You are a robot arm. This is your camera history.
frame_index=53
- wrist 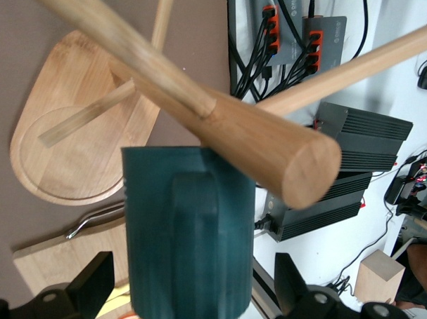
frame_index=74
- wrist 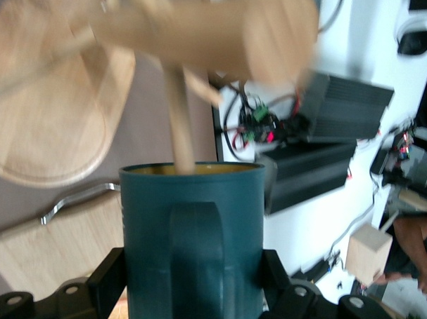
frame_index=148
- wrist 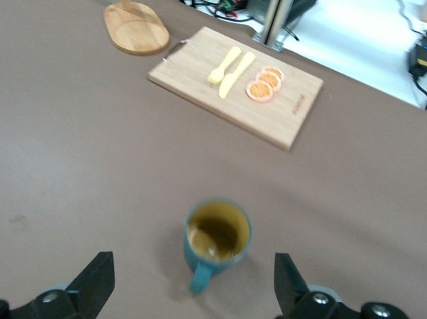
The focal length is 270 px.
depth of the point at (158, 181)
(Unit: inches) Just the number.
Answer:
18.0
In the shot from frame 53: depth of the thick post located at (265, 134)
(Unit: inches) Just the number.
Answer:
3.4
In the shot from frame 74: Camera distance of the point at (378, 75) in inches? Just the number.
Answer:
25.1
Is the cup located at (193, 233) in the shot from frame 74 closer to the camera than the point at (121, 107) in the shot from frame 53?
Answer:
Yep.
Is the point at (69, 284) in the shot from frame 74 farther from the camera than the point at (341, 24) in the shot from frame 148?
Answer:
Nope.
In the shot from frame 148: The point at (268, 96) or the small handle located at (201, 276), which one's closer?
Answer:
small handle located at (201, 276)
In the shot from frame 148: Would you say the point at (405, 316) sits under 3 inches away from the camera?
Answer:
Nope.
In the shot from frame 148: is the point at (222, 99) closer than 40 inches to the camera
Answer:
Yep.
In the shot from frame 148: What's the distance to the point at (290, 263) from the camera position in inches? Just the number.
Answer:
5.3
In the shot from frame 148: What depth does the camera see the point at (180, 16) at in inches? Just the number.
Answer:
29.5
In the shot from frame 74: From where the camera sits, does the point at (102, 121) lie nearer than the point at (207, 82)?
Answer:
Yep.
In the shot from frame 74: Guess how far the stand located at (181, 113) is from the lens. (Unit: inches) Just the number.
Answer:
4.7
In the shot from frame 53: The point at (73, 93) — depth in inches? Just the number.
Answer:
11.5
